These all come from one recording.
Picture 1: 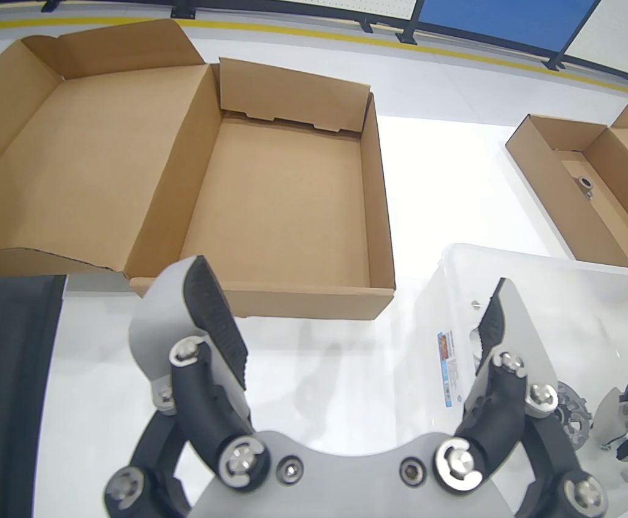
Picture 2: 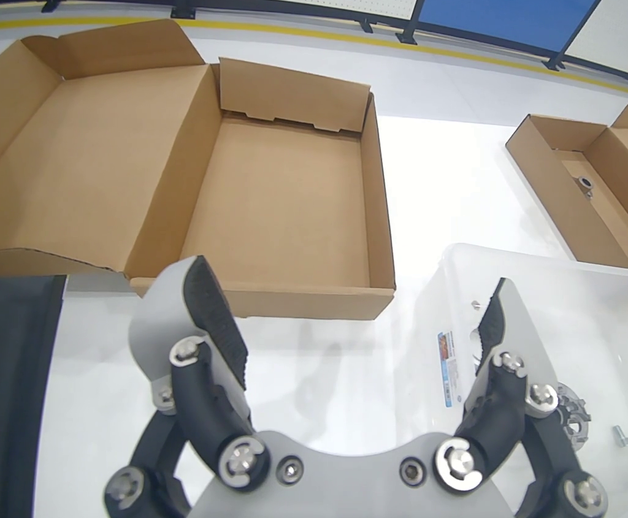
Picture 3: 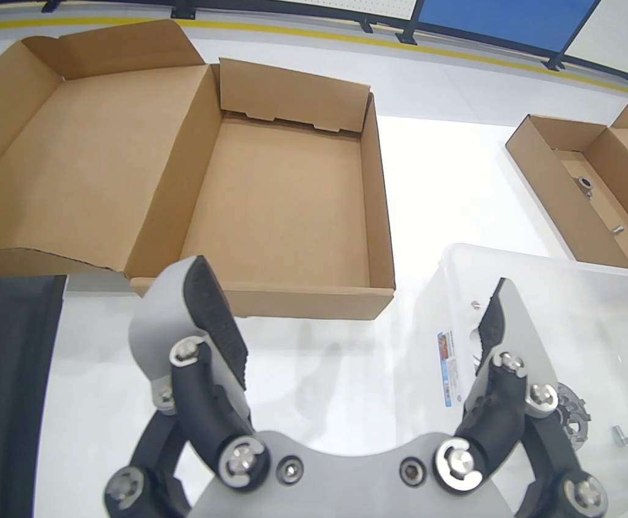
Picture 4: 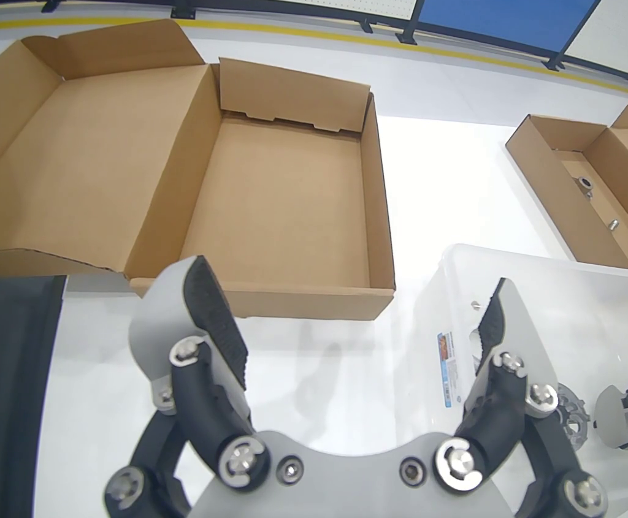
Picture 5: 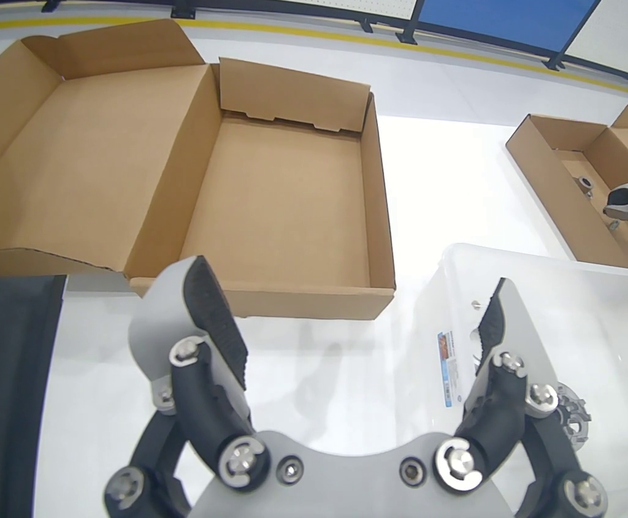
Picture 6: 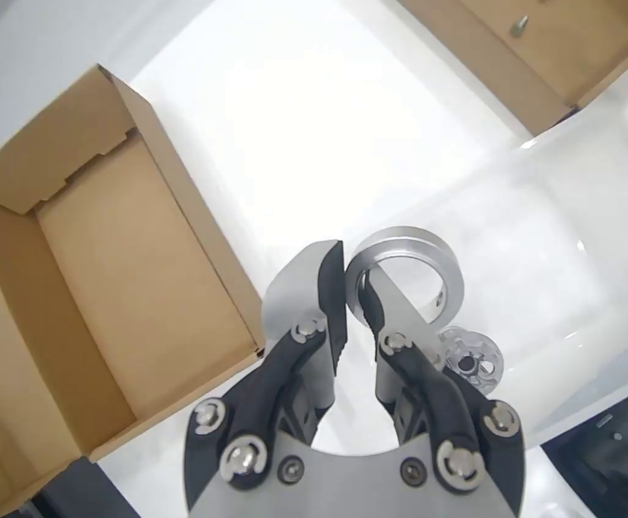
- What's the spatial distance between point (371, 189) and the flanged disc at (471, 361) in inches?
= 7.4
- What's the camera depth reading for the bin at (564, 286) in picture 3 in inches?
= 11.6
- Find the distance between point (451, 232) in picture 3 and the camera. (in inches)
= 15.3
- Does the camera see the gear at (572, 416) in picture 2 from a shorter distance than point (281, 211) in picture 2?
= yes
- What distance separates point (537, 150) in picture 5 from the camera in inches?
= 17.3
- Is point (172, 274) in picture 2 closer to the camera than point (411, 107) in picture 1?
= yes
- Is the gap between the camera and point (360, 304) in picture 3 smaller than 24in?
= yes
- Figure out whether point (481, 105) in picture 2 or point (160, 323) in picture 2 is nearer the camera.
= point (160, 323) in picture 2
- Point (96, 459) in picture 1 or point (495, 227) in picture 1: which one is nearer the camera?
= point (96, 459) in picture 1
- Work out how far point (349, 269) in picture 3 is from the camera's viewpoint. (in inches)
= 13.3
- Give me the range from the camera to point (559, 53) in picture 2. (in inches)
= 72.0
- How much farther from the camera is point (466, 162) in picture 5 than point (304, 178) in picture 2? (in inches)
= 2.5
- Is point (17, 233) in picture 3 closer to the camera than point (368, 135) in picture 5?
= yes
